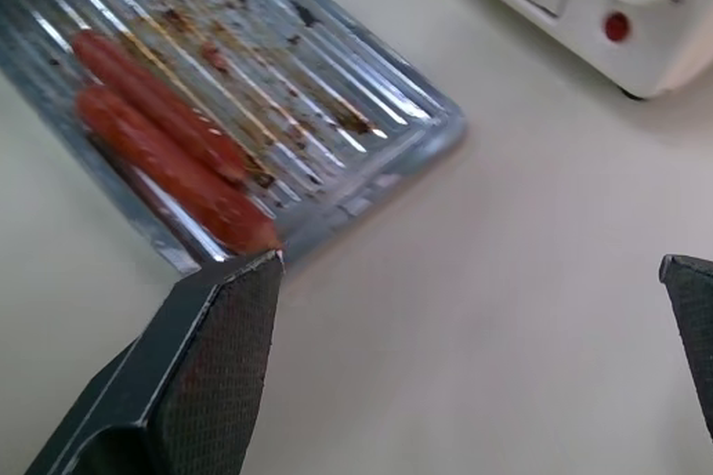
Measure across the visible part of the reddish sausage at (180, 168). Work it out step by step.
True size ≈ 1.5 cm
Edges: (163, 189), (190, 157)
Size in the image = √((190 − 163)² + (189 − 157)²) = 42 px
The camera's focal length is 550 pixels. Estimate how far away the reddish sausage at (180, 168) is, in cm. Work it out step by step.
Distance from the camera = focal length × true size ÷ size in the image = 550 × 1.5 ÷ 42 = 19.6 cm
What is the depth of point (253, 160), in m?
0.22
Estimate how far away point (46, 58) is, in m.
0.23
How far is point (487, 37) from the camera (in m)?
0.29
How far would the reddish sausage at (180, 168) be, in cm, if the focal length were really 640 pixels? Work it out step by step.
Distance from the camera = focal length × true size ÷ size in the image = 640 × 1.5 ÷ 42 = 22.9 cm
